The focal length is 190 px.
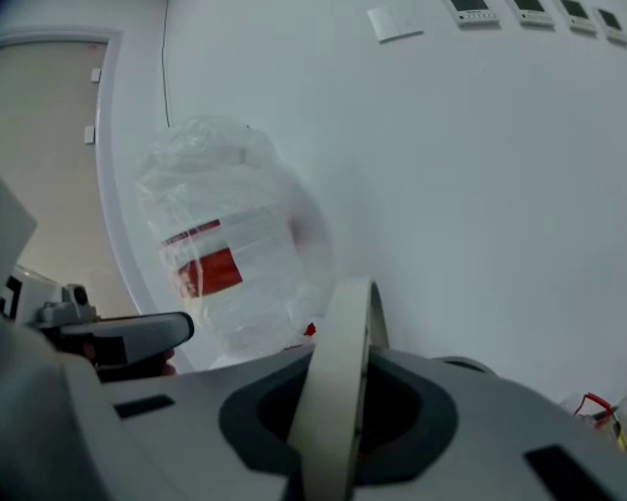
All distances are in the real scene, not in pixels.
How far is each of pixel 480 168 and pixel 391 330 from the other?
39.4 cm

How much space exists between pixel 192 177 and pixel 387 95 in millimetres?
345

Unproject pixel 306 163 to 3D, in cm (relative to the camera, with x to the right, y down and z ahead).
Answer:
(-1.9, -18.7, 38.3)

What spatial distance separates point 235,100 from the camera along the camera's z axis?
0.42m

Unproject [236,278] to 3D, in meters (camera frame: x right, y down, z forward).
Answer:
(-0.117, 0.043, 0.277)

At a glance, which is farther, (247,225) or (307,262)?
(307,262)

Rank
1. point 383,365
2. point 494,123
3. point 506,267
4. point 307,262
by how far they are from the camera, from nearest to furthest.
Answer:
point 383,365, point 494,123, point 506,267, point 307,262

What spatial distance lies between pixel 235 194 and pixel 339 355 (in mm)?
253

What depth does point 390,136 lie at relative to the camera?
285 mm

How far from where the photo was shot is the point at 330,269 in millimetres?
435

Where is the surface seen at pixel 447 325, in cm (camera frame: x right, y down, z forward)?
(29.1, 17.0, 33.2)

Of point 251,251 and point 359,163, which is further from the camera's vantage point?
point 359,163

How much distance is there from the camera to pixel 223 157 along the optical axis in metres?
0.23

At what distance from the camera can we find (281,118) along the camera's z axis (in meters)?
0.38

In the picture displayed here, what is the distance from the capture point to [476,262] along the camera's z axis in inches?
10.67

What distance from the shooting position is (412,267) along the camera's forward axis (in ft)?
1.11

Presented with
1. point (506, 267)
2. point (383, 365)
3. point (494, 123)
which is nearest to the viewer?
point (383, 365)

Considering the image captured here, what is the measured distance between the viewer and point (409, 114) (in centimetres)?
25.5

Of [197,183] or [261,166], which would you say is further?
[261,166]

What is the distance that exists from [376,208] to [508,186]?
24.8 centimetres

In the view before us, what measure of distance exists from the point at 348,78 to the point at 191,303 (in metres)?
0.50

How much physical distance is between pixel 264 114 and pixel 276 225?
29.8cm

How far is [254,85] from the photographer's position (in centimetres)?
37.9
